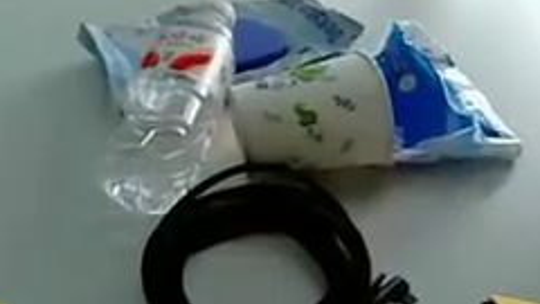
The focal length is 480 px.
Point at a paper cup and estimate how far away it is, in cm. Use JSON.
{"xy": [318, 115], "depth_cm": 24.8}
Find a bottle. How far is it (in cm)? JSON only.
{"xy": [174, 104], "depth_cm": 25.8}
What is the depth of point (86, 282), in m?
0.22
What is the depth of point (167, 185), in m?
0.26
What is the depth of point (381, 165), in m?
0.29
